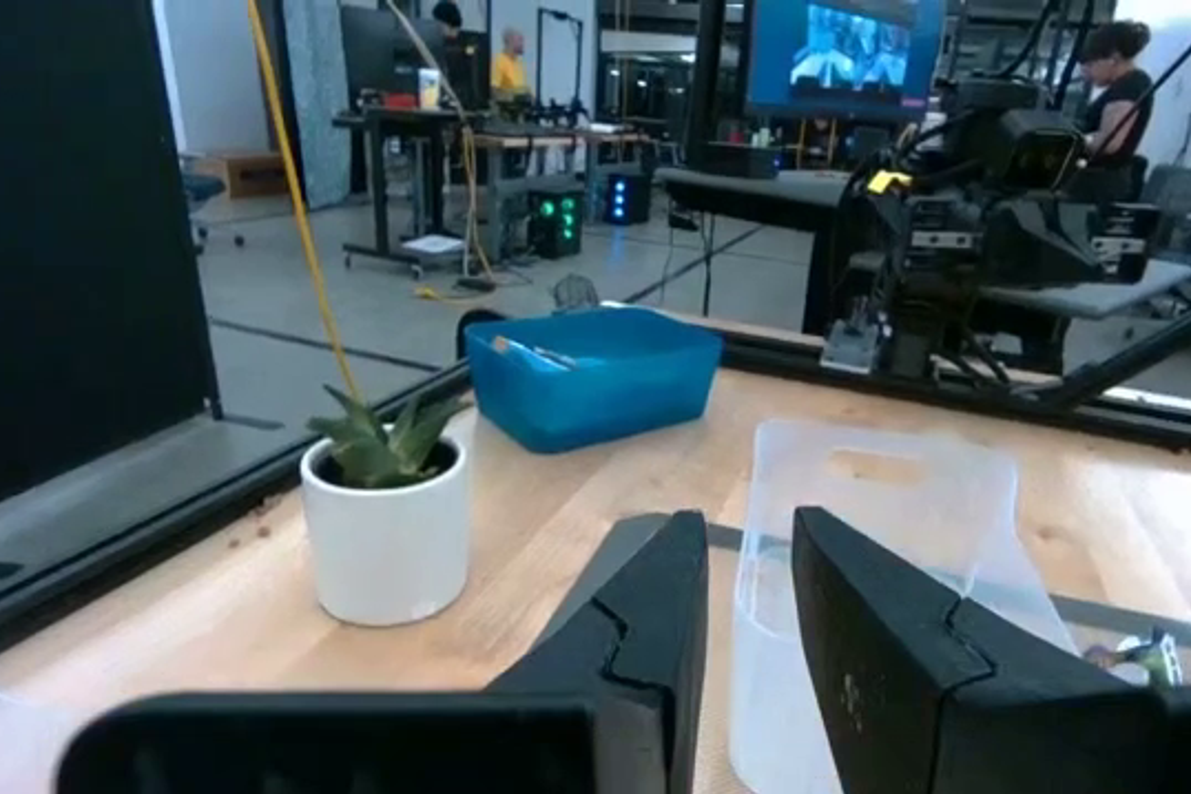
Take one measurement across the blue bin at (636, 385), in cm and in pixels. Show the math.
True size: about 19.5 cm
Edges: (476, 392), (716, 365)
Size in the image = sqrt((716 - 476)^2 + (392 - 365)^2) = 242 px
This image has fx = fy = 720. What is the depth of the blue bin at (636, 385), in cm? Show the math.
Distance from the camera = focal length * true size / size in the image = 720 * 19.5 / 242 = 58.0 cm
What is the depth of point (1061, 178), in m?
0.51
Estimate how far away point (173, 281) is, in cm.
194.7
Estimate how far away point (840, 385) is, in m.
0.72
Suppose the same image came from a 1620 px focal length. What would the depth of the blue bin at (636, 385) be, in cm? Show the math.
Distance from the camera = focal length * true size / size in the image = 1620 * 19.5 / 242 = 130.5 cm
